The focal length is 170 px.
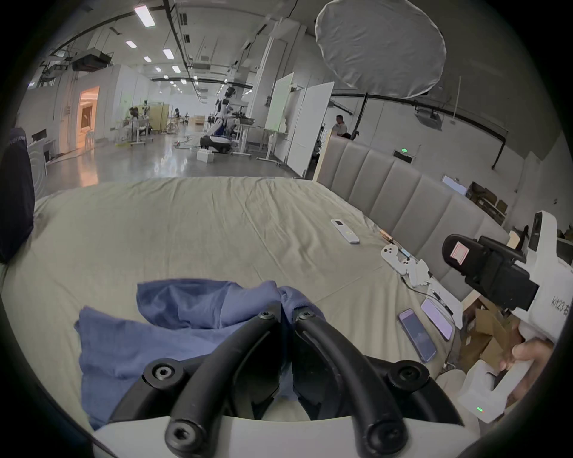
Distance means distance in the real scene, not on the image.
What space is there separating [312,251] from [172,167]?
2.754 meters

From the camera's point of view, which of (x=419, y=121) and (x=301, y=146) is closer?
(x=301, y=146)

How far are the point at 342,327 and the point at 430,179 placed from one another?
67.9 centimetres

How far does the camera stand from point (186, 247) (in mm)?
375

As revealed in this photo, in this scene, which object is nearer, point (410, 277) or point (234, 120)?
point (410, 277)

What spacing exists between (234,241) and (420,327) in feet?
1.881

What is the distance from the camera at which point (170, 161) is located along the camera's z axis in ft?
7.971

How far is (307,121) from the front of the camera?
265.8 centimetres

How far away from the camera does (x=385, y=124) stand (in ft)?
19.275

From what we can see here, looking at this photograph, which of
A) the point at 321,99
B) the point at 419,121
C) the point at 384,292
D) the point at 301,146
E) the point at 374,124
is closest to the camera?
the point at 384,292

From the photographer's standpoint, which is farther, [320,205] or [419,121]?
[419,121]

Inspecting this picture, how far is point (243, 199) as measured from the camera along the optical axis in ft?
2.180

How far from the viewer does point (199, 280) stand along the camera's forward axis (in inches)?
11.93

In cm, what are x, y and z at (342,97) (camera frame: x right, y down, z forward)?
(303.0, -725.2, 712.8)

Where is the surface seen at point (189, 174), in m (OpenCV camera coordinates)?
(-1.375, -0.787, 2.088)

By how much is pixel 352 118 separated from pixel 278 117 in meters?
6.417

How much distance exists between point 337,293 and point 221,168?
273.7 centimetres

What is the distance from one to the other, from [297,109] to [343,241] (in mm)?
3500

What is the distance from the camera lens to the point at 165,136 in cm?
434.5

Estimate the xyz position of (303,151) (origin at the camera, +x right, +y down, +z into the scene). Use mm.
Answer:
(300, -1397, 2796)

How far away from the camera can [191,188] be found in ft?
2.102

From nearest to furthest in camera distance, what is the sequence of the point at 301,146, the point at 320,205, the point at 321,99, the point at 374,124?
the point at 320,205 → the point at 321,99 → the point at 301,146 → the point at 374,124

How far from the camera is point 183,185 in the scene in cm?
64.4
